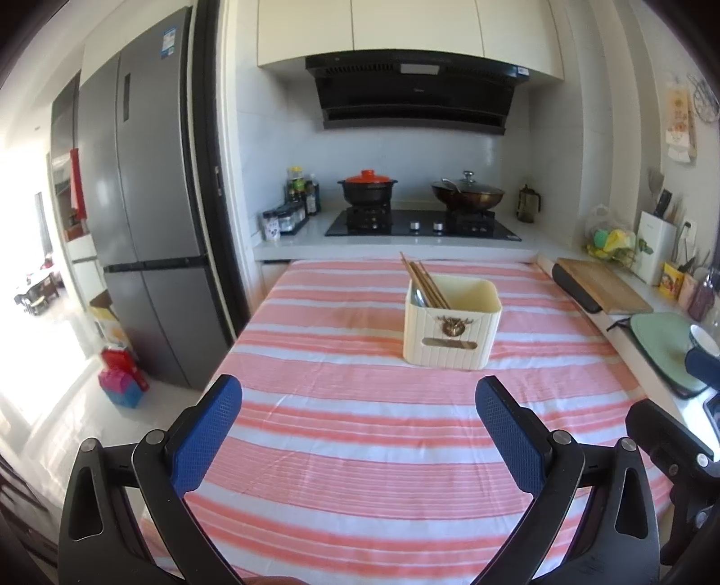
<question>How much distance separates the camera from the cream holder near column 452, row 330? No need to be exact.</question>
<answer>0.43 meters.</answer>
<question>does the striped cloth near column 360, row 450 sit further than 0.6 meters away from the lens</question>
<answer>No.</answer>
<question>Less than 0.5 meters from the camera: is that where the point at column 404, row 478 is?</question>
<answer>Yes.</answer>
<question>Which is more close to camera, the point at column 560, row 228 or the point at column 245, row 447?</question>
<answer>The point at column 245, row 447.</answer>
